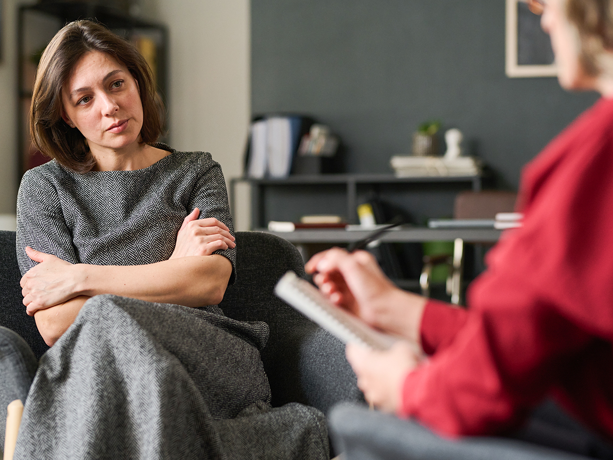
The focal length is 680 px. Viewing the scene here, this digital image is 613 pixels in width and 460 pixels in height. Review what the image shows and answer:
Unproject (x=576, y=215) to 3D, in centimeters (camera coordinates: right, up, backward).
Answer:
(23, 1, -58)

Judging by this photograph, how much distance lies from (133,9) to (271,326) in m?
3.82

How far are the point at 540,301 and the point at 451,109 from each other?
12.7ft

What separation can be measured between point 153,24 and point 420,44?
1913 millimetres

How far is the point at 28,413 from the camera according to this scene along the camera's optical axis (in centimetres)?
116

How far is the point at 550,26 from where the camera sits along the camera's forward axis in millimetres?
693

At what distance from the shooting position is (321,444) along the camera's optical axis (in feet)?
4.26

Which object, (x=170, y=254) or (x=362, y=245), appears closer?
(x=362, y=245)

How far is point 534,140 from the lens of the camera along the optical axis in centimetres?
422

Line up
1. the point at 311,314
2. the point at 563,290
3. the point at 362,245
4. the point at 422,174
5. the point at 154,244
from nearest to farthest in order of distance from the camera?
the point at 563,290, the point at 311,314, the point at 362,245, the point at 154,244, the point at 422,174

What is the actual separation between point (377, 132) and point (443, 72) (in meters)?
0.55

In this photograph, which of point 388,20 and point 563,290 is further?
point 388,20

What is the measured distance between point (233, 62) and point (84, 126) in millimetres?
3574

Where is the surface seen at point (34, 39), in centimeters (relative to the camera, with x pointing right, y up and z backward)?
(-175, 123, -438)

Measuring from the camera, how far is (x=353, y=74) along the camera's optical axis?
4425 millimetres

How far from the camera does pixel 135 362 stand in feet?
3.71

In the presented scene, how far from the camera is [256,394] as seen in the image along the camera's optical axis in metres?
1.38

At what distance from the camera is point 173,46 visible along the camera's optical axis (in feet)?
16.8

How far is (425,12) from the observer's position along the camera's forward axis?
14.1 feet

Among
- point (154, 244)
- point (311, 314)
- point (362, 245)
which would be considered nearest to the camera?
point (311, 314)

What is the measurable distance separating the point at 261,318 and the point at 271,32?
10.7 ft

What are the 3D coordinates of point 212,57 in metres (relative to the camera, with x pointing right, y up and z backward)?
(-0.70, 1.28, -5.06)
